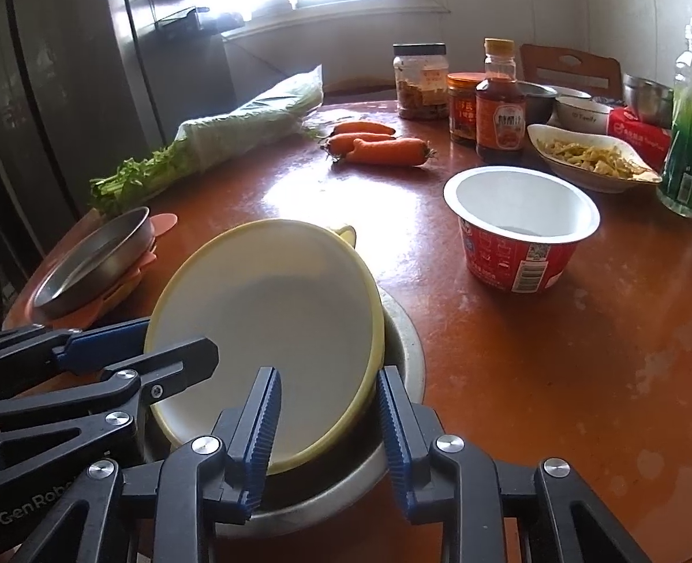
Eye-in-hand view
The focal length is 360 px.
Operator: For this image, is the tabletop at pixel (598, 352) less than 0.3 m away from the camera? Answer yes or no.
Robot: Yes
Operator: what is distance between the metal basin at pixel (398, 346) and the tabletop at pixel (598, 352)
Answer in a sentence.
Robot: My estimate is 0.134 m.
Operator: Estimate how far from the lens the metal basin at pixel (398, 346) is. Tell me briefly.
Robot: Around 0.140 m.
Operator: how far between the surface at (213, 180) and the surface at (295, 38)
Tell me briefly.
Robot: Roughly 1.107 m in a straight line.
